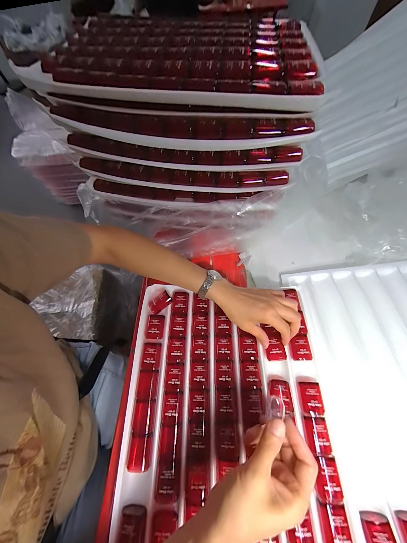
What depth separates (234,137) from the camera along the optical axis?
10.21 inches

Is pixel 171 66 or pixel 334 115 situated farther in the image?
pixel 334 115

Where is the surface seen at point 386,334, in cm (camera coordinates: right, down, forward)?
(35.4, 12.2, 37.4)

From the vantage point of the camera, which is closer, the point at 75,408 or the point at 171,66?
the point at 171,66

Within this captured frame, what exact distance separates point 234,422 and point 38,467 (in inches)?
9.17

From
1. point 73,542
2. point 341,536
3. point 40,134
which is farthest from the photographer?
point 40,134

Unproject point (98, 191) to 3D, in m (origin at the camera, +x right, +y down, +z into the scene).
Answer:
(-0.212, -0.161, 0.388)

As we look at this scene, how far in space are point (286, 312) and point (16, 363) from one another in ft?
1.115

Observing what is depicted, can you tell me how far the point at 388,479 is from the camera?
272 mm

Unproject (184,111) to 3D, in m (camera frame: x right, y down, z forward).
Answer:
(-0.025, -0.211, 0.255)

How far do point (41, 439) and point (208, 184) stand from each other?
40.9 centimetres

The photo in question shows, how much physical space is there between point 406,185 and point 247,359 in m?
0.407

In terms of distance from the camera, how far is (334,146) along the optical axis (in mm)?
461

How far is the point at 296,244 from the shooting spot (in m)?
0.421

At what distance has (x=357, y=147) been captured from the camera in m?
0.443

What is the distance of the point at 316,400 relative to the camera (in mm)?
282

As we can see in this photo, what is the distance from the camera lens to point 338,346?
1.253 ft

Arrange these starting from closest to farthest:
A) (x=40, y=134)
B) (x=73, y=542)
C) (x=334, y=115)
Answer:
(x=73, y=542)
(x=334, y=115)
(x=40, y=134)

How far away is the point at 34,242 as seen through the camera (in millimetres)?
213

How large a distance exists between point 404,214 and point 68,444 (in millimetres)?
632

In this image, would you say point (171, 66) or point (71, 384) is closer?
point (171, 66)

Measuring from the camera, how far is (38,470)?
8.08 inches

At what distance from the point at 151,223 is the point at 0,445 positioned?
388 mm
